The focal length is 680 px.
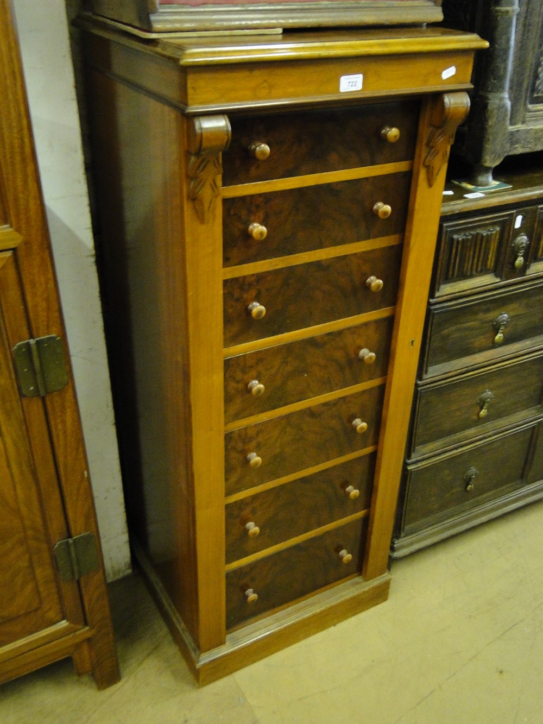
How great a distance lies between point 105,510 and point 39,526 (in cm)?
45

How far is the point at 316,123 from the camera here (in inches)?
45.6

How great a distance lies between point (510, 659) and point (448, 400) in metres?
0.67

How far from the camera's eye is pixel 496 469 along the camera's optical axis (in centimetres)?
198

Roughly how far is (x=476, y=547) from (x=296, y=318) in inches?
43.9

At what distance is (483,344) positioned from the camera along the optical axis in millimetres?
1702

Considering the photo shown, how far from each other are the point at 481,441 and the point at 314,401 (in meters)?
0.67

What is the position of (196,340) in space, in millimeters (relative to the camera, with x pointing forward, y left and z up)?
(1203, 133, 38)

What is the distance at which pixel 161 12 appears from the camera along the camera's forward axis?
1.06 meters

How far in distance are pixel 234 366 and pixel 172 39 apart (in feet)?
1.85

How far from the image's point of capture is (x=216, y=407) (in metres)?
1.29

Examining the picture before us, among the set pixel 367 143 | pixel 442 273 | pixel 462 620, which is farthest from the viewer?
pixel 462 620

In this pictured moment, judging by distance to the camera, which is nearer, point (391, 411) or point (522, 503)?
point (391, 411)

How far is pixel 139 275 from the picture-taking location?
54.1 inches

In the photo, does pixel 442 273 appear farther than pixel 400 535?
No

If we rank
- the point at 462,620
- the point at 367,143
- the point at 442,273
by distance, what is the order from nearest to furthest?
the point at 367,143 → the point at 442,273 → the point at 462,620

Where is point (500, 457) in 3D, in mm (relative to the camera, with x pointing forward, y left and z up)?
(1959, -660, -275)

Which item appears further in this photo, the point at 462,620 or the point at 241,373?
the point at 462,620

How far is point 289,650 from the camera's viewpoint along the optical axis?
5.61ft

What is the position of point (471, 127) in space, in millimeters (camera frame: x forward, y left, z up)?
(1524, -447, 524)

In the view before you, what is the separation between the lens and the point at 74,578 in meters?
1.40

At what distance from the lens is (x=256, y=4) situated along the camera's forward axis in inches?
44.3

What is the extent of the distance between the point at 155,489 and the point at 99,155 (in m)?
0.77
